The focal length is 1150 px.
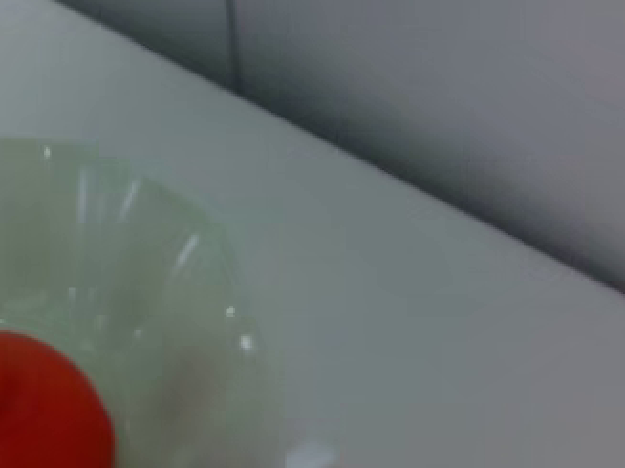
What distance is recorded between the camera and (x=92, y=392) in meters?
0.41

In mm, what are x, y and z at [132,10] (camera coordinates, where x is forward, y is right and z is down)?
(625, -97, -121)

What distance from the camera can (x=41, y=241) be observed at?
0.47m

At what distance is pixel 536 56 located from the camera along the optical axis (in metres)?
0.47

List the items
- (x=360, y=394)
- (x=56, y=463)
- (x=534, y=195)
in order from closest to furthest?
(x=56, y=463), (x=360, y=394), (x=534, y=195)

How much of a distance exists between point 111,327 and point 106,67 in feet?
0.61

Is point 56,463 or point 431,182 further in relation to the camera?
point 431,182

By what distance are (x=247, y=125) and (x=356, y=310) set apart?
0.419ft

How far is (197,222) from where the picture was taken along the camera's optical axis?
0.46 meters

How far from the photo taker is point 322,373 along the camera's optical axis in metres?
0.45

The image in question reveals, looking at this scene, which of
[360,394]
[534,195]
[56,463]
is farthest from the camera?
[534,195]

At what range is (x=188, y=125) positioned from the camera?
55.9 cm

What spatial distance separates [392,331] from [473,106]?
0.11 meters

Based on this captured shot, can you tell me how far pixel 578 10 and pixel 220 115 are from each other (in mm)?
186

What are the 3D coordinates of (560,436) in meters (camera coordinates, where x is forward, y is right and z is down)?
(0.431, 0.090, 0.074)

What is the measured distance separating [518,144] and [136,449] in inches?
8.45

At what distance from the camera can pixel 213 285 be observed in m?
0.44

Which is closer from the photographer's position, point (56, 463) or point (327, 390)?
point (56, 463)

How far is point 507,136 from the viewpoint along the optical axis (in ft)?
1.68

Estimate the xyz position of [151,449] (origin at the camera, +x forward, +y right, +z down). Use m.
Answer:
(0.415, -0.058, 0.078)

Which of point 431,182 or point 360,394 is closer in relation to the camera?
point 360,394

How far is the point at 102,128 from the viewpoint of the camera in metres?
0.56

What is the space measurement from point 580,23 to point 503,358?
0.429 feet
